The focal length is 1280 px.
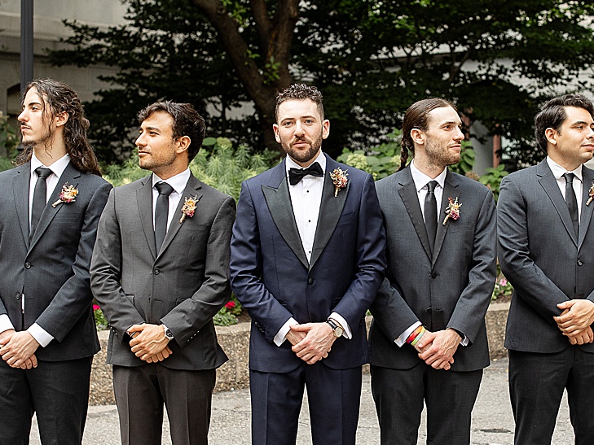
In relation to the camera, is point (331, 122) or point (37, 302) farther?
point (331, 122)

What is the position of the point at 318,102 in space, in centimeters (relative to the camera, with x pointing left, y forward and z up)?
(-8, 513, 48)

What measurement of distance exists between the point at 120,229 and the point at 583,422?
7.19ft

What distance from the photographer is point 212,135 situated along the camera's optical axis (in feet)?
70.9

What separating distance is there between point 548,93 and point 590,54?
1.01 m

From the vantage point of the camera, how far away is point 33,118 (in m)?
5.42

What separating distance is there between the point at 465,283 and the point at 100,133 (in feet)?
53.0

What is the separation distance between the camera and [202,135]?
5391mm

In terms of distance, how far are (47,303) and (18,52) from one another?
64.5 ft

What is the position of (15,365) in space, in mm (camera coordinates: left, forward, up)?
(1163, 5314, -592)

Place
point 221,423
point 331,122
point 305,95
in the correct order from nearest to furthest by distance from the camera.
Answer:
point 305,95, point 221,423, point 331,122

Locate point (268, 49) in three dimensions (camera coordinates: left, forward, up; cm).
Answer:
(40, 1826, 246)

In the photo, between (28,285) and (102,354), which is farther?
(102,354)

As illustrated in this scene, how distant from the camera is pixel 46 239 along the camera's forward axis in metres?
5.42

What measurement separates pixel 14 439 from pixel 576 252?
2551mm

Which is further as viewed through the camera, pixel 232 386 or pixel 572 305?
pixel 232 386

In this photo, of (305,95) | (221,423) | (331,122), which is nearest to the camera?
(305,95)

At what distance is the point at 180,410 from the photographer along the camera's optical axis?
17.1 feet

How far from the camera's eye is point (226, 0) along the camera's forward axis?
20017mm

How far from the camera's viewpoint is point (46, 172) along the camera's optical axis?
18.0 feet

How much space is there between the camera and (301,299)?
513 cm

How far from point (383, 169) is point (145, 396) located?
8.20 m

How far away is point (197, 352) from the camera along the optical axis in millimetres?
5212
